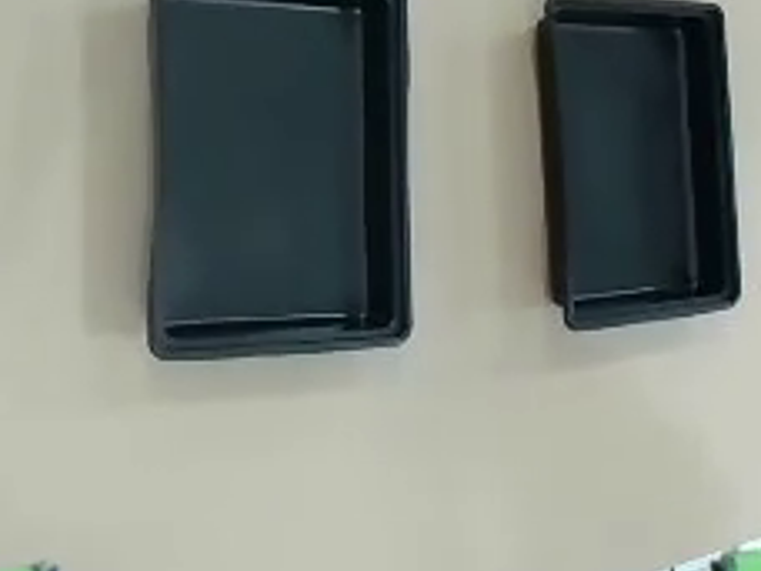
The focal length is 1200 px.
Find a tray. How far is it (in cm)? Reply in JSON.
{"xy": [278, 65], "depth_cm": 60.9}
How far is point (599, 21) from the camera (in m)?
0.702
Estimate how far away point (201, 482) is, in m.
0.587
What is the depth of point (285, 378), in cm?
61.0
